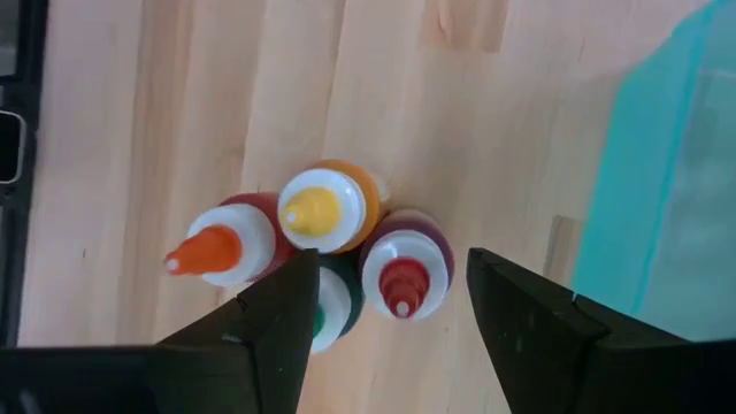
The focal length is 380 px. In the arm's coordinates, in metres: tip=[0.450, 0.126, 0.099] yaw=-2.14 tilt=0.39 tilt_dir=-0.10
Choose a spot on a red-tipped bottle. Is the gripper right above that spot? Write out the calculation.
Red-tipped bottle: pixel (405, 267)
Where the gripper would land: (402, 267)
Offset right in the picture ≈ 0.000 m
Offset up in the picture ≈ 0.000 m
Picture right, in the arm's axes = (cos(yaw), sin(yaw)) = (cos(-2.14), sin(-2.14)) = (-0.539, -0.842)
Picture up, in the arm's axes = (-sin(yaw), cos(yaw)) = (0.842, -0.539)
Move = offset right × picture right + offset up × picture up = 0.000 × (-0.539, -0.842) + 0.000 × (0.842, -0.539) = (0.000, 0.000) m
Target = tip + move = (0.450, 0.126) + (0.000, 0.000) = (0.450, 0.126) m
Length of the move = √(0.000² + 0.000²) = 0.000 m
Lined up (within 0.02 m)? 0.000 < 0.02, so yes
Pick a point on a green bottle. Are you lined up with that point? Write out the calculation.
Green bottle: pixel (331, 305)
Where the gripper would land: (402, 267)
Offset right in the picture ≈ -0.023 m
Offset up in the picture ≈ -0.014 m
Picture right, in the arm's axes = (cos(yaw), sin(yaw)) = (cos(-2.14), sin(-2.14)) = (-0.539, -0.842)
Picture up, in the arm's axes = (-sin(yaw), cos(yaw)) = (0.842, -0.539)
Move = offset right × picture right + offset up × picture up = -0.023 × (-0.539, -0.842) + (-0.014) × (0.842, -0.539) = (0.001, 0.027) m
Target = tip + move = (0.450, 0.126) + (0.001, 0.027) = (0.451, 0.153) m
Length of the move = √(0.001² + 0.027²) = 0.027 m
Lined up (within 0.02 m)? 0.027 ≥ 0.02, so no
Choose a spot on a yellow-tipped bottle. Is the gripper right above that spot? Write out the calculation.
Yellow-tipped bottle: pixel (323, 207)
Where the gripper would land: (402, 267)
Offset right in the picture ≈ -0.024 m
Offset up in the picture ≈ 0.018 m
Picture right, in the arm's axes = (cos(yaw), sin(yaw)) = (cos(-2.14), sin(-2.14)) = (-0.539, -0.842)
Picture up, in the arm's axes = (-sin(yaw), cos(yaw)) = (0.842, -0.539)
Move = offset right × picture right + offset up × picture up = -0.024 × (-0.539, -0.842) + 0.018 × (0.842, -0.539) = (0.028, 0.011) m
Target = tip + move = (0.450, 0.126) + (0.028, 0.011) = (0.478, 0.137) m
Length of the move = √(0.028² + 0.011²) = 0.030 m
Lined up (within 0.02 m)? 0.030 ≥ 0.02, so no
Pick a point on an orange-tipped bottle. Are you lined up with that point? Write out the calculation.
Orange-tipped bottle: pixel (219, 248)
Where the gripper would land: (402, 267)
Offset right in the picture ≈ -0.056 m
Offset up in the picture ≈ 0.004 m
Picture right, in the arm's axes = (cos(yaw), sin(yaw)) = (cos(-2.14), sin(-2.14)) = (-0.539, -0.842)
Picture up, in the arm's axes = (-sin(yaw), cos(yaw)) = (0.842, -0.539)
Move = offset right × picture right + offset up × picture up = -0.056 × (-0.539, -0.842) + 0.004 × (0.842, -0.539) = (0.034, 0.045) m
Target = tip + move = (0.450, 0.126) + (0.034, 0.045) = (0.484, 0.171) m
Length of the move = √(0.034² + 0.045²) = 0.056 m
Lined up (within 0.02 m)? 0.056 ≥ 0.02, so no
